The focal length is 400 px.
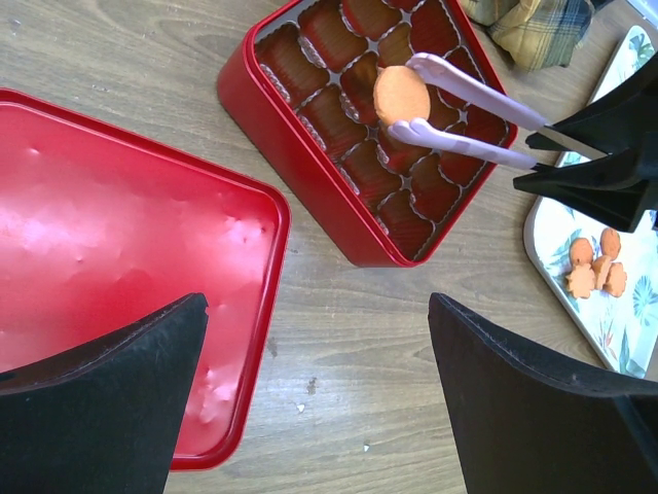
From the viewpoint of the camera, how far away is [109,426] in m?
0.09

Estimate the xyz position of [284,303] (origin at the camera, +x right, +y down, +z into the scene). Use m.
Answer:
(-0.034, 0.036, 0.288)

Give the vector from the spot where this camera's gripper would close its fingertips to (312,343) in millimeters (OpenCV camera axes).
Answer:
(-8, 49, 148)

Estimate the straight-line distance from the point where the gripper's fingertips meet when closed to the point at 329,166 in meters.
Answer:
0.12

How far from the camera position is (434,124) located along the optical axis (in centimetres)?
32.9

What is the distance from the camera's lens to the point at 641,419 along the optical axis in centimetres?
4.7

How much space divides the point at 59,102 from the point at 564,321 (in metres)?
0.52

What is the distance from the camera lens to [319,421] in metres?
0.30

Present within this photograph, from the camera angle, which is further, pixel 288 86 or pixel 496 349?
pixel 288 86

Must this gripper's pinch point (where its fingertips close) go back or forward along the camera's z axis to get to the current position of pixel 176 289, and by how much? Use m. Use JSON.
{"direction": "forward", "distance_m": 0.100}

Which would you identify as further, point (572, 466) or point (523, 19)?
point (523, 19)

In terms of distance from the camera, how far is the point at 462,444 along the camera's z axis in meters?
0.11

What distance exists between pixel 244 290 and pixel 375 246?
0.308ft

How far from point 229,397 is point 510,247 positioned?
1.044 ft

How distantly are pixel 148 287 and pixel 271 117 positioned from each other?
127 mm

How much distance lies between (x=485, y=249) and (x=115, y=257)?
0.33 meters

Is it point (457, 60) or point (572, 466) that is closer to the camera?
point (572, 466)

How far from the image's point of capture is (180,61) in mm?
258

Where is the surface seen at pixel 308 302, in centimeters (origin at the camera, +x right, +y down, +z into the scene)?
(-1.7, 3.7, 29.8)

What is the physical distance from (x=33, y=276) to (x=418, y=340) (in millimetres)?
280

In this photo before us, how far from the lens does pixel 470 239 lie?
0.39 m

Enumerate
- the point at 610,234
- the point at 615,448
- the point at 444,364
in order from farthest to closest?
1. the point at 610,234
2. the point at 444,364
3. the point at 615,448

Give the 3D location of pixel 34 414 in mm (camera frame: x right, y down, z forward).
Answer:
(-50, 27, 66)

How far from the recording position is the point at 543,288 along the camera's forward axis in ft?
1.48

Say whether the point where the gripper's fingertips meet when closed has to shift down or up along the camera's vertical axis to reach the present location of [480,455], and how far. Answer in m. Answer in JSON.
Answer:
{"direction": "down", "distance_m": 0.032}

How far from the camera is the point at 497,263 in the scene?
410 mm

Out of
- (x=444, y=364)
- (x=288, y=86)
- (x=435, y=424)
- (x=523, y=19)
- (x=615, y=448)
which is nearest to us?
(x=615, y=448)
